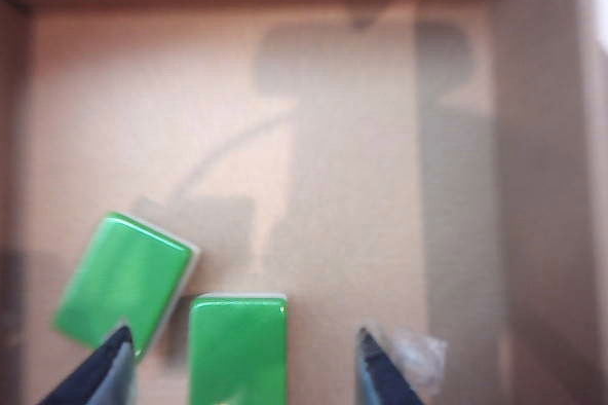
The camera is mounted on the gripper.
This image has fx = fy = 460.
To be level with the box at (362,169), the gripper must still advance 9.2 centimeters.
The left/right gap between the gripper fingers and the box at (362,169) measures 3.7 centimeters right.
